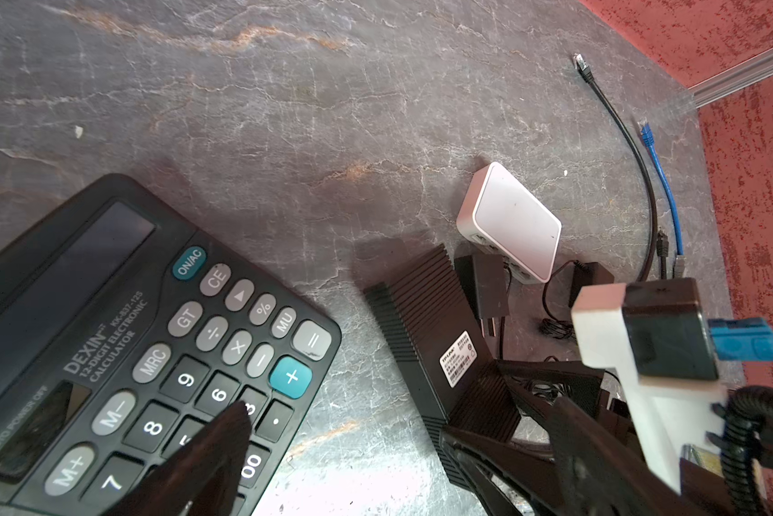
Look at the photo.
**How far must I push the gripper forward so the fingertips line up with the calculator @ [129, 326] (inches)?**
1.9 inches

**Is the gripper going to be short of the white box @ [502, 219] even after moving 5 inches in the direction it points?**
yep

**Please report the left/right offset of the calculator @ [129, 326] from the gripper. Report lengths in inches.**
4.7 inches to the left

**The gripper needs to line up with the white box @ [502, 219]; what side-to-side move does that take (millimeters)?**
96 millimeters to the right

